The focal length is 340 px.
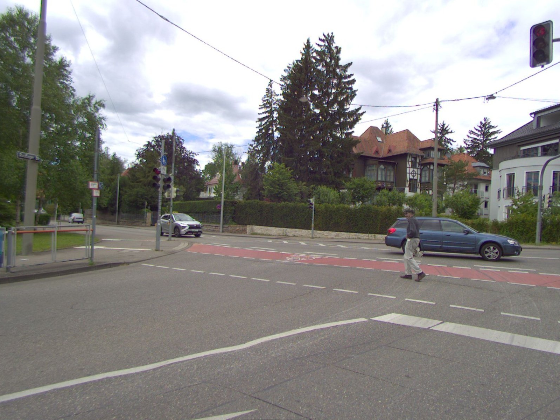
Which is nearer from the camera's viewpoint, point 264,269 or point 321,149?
point 264,269

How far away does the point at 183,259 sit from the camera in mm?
10484

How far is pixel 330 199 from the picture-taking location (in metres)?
35.7

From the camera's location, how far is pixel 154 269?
866cm

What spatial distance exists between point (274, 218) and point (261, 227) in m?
1.54

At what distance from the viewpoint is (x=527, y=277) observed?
820cm

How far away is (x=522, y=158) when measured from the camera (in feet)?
109

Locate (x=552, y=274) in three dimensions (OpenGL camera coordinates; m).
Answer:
(6.72, -1.54, -8.64)

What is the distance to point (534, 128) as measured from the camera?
34.9 meters

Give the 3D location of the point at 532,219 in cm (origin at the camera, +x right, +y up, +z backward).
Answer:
(1794, -66, -2494)

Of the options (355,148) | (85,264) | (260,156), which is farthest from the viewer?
(260,156)

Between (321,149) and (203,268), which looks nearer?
(203,268)

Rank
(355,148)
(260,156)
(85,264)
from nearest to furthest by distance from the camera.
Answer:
(85,264)
(355,148)
(260,156)

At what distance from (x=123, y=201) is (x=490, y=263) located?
56.6 metres

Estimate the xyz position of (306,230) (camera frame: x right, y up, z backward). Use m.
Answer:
(2.35, -1.72, -30.41)

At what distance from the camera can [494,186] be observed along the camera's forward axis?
40266mm

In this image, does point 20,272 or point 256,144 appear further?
point 256,144

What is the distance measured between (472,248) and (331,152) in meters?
31.0

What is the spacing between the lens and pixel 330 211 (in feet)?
97.9

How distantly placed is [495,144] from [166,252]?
4142 centimetres

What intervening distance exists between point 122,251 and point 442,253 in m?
11.6

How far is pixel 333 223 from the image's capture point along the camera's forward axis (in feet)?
97.3

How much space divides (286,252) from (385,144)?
50422 mm
